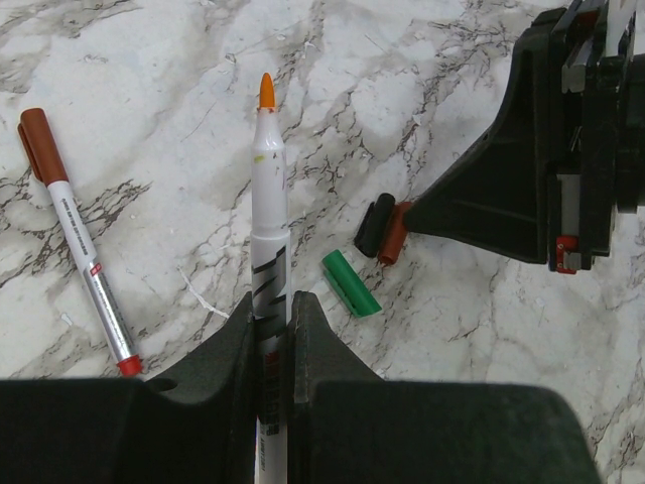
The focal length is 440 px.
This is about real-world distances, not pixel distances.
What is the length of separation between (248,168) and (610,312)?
270 millimetres

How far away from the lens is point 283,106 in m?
0.28

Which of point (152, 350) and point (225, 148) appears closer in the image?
point (152, 350)

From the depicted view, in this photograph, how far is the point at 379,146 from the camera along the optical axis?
0.957ft

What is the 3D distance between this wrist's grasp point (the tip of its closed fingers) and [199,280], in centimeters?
9.0

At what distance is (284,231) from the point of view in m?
0.10

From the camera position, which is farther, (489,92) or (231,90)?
(489,92)

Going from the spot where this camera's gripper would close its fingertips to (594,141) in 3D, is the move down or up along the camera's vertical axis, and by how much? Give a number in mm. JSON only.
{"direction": "up", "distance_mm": 56}

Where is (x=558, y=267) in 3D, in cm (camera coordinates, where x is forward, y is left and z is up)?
(19.5, -10.3, -1.1)

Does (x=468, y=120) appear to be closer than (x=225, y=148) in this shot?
No

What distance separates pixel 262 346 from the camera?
111mm

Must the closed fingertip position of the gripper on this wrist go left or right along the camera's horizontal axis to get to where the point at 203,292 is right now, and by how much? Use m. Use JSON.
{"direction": "left", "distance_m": 0.047}

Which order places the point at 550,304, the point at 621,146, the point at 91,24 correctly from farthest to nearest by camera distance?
the point at 550,304 > the point at 91,24 > the point at 621,146

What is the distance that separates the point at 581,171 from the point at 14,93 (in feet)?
0.88

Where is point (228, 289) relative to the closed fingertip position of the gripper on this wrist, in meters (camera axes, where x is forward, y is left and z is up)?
(0.079, 0.035, -0.005)

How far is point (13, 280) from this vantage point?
0.634 ft

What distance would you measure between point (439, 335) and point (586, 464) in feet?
0.79

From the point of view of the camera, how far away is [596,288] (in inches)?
12.52

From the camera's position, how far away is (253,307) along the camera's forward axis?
0.367 feet

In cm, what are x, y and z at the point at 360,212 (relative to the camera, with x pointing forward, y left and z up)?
(27.0, -2.3, 1.8)

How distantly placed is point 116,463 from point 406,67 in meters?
0.33

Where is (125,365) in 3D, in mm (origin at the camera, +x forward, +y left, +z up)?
(191, 89, -56)

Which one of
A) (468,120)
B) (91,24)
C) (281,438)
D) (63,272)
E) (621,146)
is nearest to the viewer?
(281,438)

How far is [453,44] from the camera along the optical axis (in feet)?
1.15

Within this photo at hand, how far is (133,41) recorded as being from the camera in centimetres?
25.4

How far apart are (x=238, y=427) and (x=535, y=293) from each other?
26.9 centimetres

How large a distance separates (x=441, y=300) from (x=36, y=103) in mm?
253
